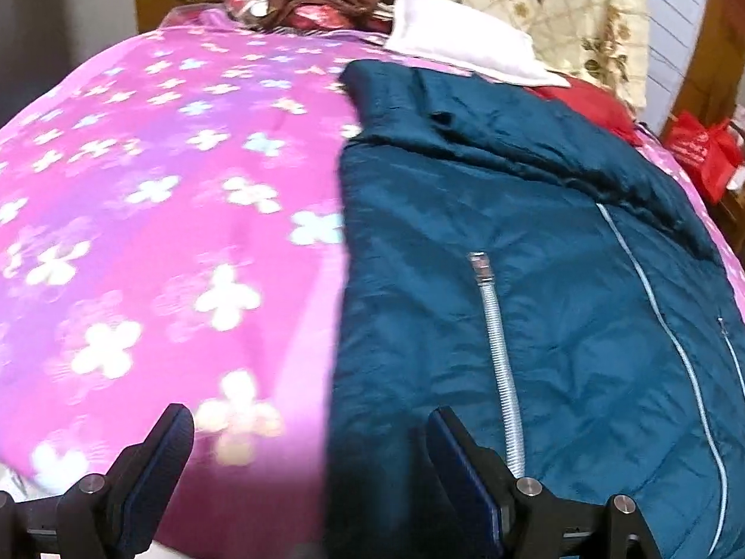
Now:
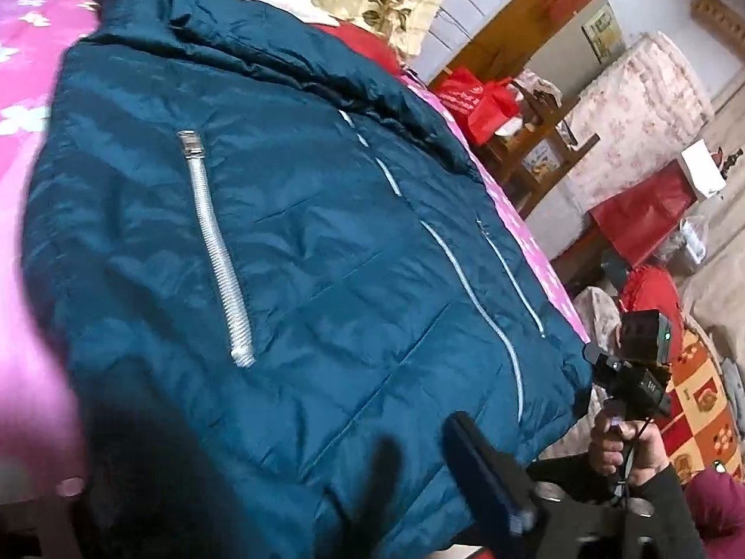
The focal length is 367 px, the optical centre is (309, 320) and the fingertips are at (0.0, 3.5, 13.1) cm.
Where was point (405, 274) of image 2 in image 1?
[651, 408]
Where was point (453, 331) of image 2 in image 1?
[680, 467]
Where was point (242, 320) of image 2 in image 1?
[520, 462]
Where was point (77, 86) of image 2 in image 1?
[370, 204]
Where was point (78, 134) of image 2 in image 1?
[385, 264]
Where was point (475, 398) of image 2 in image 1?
[679, 533]
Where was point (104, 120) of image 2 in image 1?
[403, 244]
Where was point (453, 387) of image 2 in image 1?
[666, 525]
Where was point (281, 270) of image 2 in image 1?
[555, 411]
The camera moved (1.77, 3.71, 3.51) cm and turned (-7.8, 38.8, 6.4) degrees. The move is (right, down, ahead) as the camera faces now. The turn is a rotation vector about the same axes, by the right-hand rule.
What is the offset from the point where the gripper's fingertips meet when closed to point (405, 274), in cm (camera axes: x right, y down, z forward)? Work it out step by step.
Match in image 1: (651, 408)
Lens distortion: too large to triangulate
Estimated depth ≈ 22.4 cm
Right of the camera ≈ 6.1 cm
Down from the camera ≈ -2.9 cm
Offset = (right, down, depth) - fingertips = (6.1, -2.9, 22.4) - (0.0, 3.5, 13.1) = (6.1, -6.4, 9.3) cm
If I closed now, would that point be between the fingertips? no
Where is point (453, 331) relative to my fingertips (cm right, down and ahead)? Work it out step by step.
Match in image 1: (680, 467)
Lens distortion: too large to triangulate
Estimated depth ≈ 20.6 cm
Right of the camera ≈ 8.6 cm
Down from the camera ≈ 0.7 cm
Offset = (right, down, depth) - fingertips = (8.6, 0.7, 20.6) - (0.0, 3.5, 13.1) = (8.6, -2.8, 7.5) cm
If I closed now, would that point be between the fingertips? no
